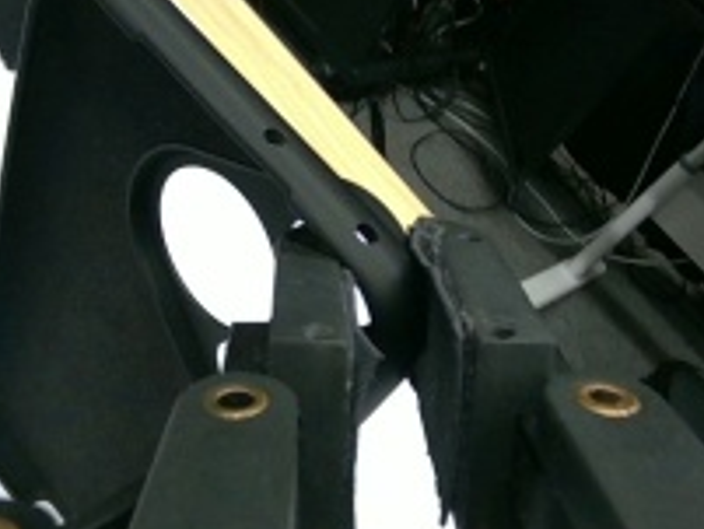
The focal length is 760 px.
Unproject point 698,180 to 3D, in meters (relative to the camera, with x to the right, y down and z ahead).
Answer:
(0.705, -0.173, 1.581)

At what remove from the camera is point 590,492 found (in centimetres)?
6.3

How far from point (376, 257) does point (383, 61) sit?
70.20 inches

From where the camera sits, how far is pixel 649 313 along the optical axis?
189.0cm

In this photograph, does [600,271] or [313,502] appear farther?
[600,271]

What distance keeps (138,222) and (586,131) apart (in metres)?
1.926

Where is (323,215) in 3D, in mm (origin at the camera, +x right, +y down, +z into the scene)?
(-4, -6, 97)

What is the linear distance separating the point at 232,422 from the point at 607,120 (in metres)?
1.943

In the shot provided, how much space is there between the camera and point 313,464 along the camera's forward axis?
80mm

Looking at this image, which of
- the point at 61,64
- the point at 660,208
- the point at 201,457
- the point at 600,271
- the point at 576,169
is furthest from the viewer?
the point at 576,169

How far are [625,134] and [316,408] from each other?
1.910m

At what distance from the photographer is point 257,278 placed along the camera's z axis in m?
0.398

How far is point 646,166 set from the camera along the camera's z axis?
180.4cm

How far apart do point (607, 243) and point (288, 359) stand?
5.660ft

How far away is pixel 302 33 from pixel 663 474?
5.775 feet

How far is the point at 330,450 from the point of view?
0.263ft

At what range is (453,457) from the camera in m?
0.084

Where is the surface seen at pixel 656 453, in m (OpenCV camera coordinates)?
(0.025, 0.016, 0.066)

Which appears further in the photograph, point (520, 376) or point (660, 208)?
point (660, 208)

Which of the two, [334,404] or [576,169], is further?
[576,169]

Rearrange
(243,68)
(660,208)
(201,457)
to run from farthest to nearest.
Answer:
(660,208) → (243,68) → (201,457)

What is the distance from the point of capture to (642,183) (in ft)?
6.057

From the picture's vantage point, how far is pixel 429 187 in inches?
69.42
